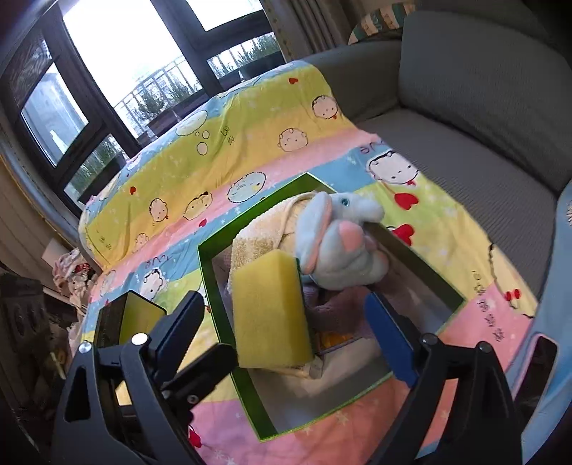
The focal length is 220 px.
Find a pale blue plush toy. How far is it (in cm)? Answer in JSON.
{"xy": [338, 255], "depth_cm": 16.5}
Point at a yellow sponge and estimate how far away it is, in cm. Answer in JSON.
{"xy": [271, 327], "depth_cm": 15.2}
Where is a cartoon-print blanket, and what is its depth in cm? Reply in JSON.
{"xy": [279, 126], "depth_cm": 51.9}
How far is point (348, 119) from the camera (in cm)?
51.9
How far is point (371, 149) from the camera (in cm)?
41.4
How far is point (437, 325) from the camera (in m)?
0.17
